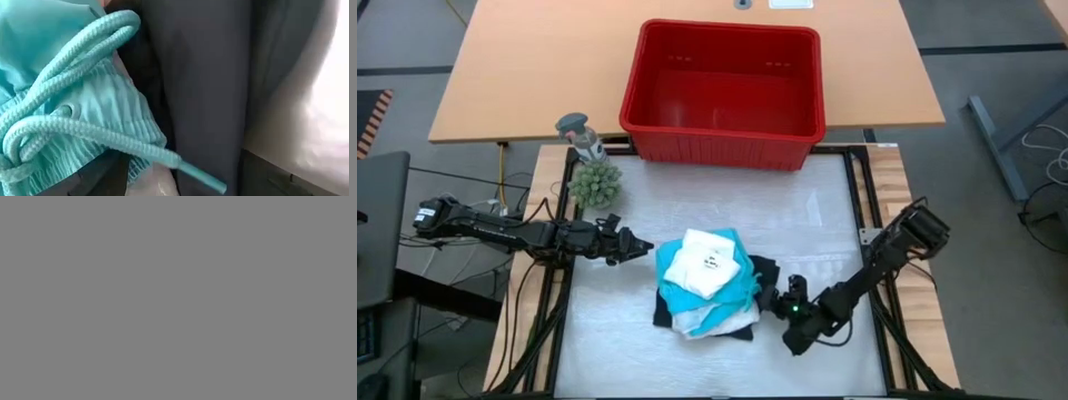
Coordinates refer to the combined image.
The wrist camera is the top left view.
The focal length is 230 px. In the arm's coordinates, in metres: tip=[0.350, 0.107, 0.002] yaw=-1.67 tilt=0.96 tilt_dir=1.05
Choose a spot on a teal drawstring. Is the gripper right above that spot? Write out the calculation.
Teal drawstring: at (67, 119)
Spot straight below the gripper: (176, 153)
Offset right in the picture ≈ -0.006 m
Offset up in the picture ≈ 0.017 m
Picture right, in the arm's axes = (cos(yaw), sin(yaw)) = (cos(-1.67), sin(-1.67)) = (-0.099, -0.995)
Picture up, in the arm's axes = (-sin(yaw), cos(yaw)) = (0.995, -0.099)
Move = offset right · picture right + offset up · picture up = -0.006 · (-0.099, -0.995) + 0.017 · (0.995, -0.099) = (0.018, 0.004) m
New position = tip + move = (0.350, 0.107) + (0.018, 0.004) = (0.368, 0.111) m
Distance to move = √(0.018² + 0.004²) = 0.018 m
Lined up (within 0.02 m)? 0.018 < 0.02, so yes
